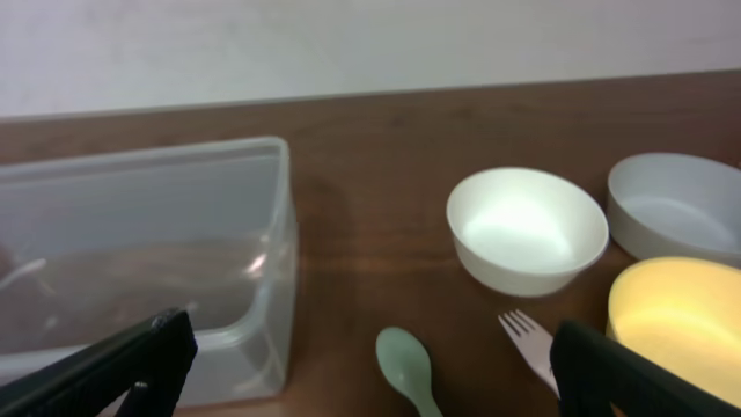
Prompt: Left or right: where is the white bowl at (526, 219) relative to the jaws?
Response: Going by the photo, right.

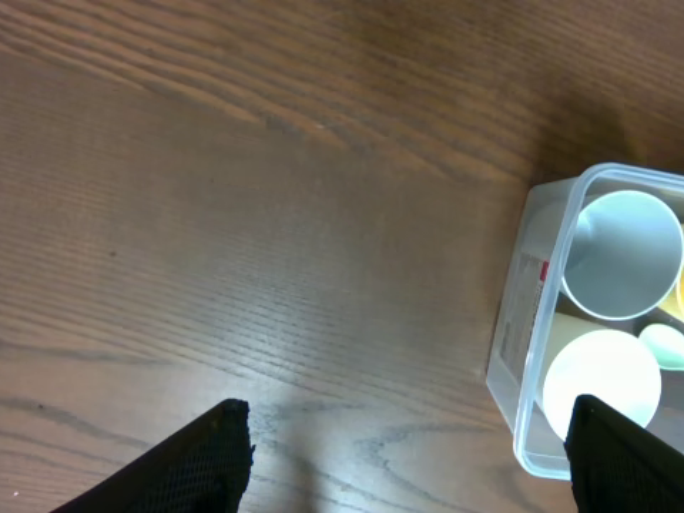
Prompt: Left or right: where is the pale white cup at (600, 362) relative to the jaws?
Response: Going by the photo, right.

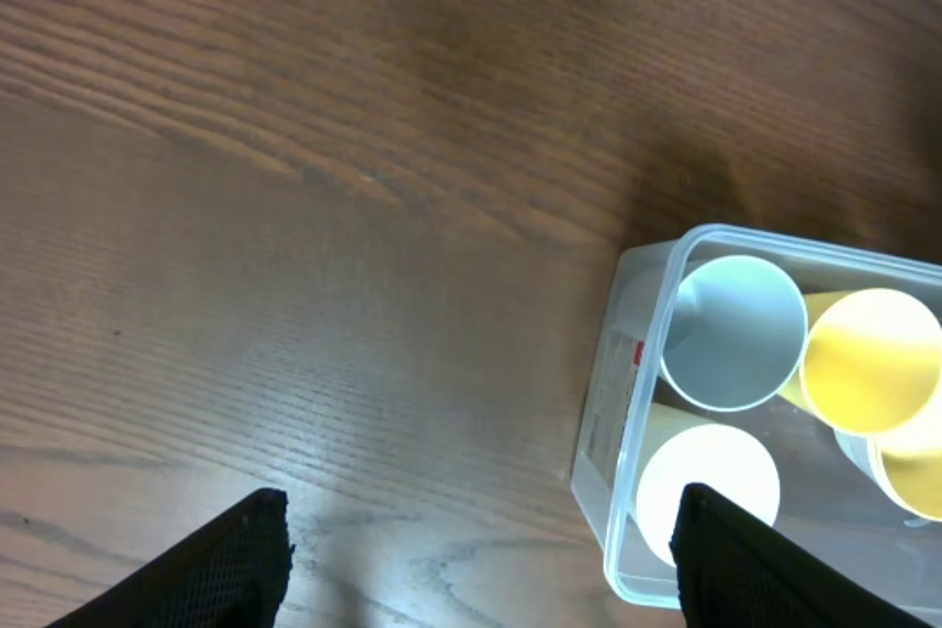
Prompt: Left or right: where is the white cup at (696, 450) relative to the jaws?
Response: Going by the photo, right.

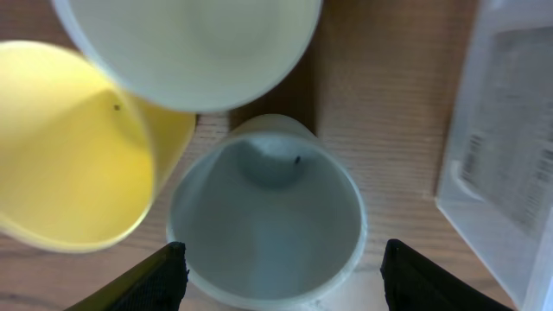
Prompt: Left or right: where is the pale white cup at (210, 33) relative to the jaws?
Response: Going by the photo, left.

